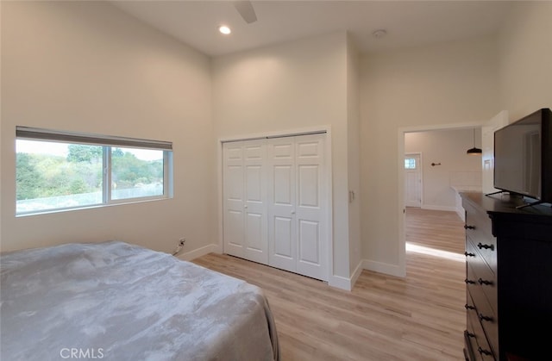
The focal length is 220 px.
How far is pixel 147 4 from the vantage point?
8.34 ft

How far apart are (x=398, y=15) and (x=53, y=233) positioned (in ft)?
14.0

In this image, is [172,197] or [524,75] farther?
[172,197]

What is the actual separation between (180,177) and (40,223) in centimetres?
156

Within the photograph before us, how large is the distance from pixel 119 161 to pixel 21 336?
2175 mm

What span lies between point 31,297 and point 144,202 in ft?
5.38

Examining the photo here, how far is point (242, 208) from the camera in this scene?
11.8 ft

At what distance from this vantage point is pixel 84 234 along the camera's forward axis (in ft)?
7.78

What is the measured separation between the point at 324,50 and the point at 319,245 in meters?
2.54

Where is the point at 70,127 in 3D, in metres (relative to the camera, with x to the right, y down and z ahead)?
(-2.08, -0.53, 2.27)

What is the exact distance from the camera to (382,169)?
3.19m

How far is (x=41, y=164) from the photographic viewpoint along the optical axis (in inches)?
86.7

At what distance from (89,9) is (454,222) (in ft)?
26.8

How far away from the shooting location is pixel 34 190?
2.15 metres

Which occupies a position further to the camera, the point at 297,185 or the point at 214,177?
the point at 214,177

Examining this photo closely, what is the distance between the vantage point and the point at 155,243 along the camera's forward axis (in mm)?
3023

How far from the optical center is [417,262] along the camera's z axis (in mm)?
3471

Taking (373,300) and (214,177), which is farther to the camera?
(214,177)

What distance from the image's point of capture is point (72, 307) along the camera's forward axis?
128 cm

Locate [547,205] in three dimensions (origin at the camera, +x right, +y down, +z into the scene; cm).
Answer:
(133, 12, 110)

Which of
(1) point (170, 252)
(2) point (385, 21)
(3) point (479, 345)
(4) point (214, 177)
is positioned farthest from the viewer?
(4) point (214, 177)

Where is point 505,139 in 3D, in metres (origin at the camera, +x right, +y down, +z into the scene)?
(1.49, -0.27, 1.45)

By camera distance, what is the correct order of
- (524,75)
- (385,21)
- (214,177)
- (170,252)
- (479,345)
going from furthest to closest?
1. (214,177)
2. (170,252)
3. (385,21)
4. (524,75)
5. (479,345)
